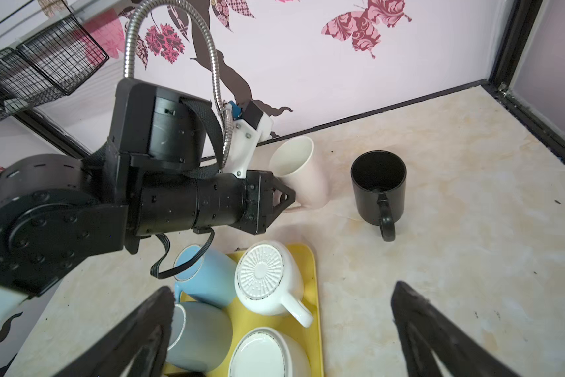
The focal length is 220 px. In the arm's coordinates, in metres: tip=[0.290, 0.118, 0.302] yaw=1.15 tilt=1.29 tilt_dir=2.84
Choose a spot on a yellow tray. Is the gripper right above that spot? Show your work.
Yellow tray: pixel (245, 320)
Spot straight below the gripper: (362, 373)
Offset right in the image ≈ -0.172 m
Offset up in the image ≈ 0.070 m
Image right, in the arm's axes = (cos(yaw), sin(yaw)) = (cos(1.15), sin(1.15)) = (0.408, 0.913)
Image up, in the arm's axes = (-sin(yaw), cos(yaw)) = (-0.913, 0.408)
Move = offset right × image right + offset up × image up = -0.172 × (0.408, 0.913) + 0.070 × (-0.913, 0.408) = (-0.134, -0.128) m
Target = tip + move = (0.290, 0.118) + (-0.134, -0.128) = (0.156, -0.010) m
Distance to move = √((-0.134)² + (-0.128)²) = 0.185 m
Lined up (within 0.02 m)? 0.185 ≥ 0.02, so no
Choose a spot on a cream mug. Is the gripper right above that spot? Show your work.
Cream mug: pixel (267, 278)
Spot straight below the gripper: (362, 373)
Offset right in the image ≈ -0.094 m
Offset up in the image ≈ 0.090 m
Image right, in the arm's axes = (cos(yaw), sin(yaw)) = (cos(1.15), sin(1.15)) = (0.408, 0.913)
Image up, in the arm's axes = (-sin(yaw), cos(yaw)) = (-0.913, 0.408)
Move = offset right × image right + offset up × image up = -0.094 × (0.408, 0.913) + 0.090 × (-0.913, 0.408) = (-0.121, -0.049) m
Target = tip + move = (0.290, 0.118) + (-0.121, -0.049) = (0.169, 0.069) m
Distance to move = √((-0.121)² + (-0.049)²) = 0.131 m
Lined up (within 0.02 m)? 0.131 ≥ 0.02, so no
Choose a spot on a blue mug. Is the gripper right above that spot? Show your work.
Blue mug: pixel (206, 281)
Spot straight below the gripper: (362, 373)
Offset right in the image ≈ -0.200 m
Offset up in the image ≈ 0.103 m
Image right, in the arm's axes = (cos(yaw), sin(yaw)) = (cos(1.15), sin(1.15)) = (0.408, 0.913)
Image up, in the arm's axes = (-sin(yaw), cos(yaw)) = (-0.913, 0.408)
Move = offset right × image right + offset up × image up = -0.200 × (0.408, 0.913) + 0.103 × (-0.913, 0.408) = (-0.176, -0.141) m
Target = tip + move = (0.290, 0.118) + (-0.176, -0.141) = (0.114, -0.023) m
Distance to move = √((-0.176)² + (-0.141)²) = 0.226 m
Lined up (within 0.02 m)? 0.226 ≥ 0.02, so no
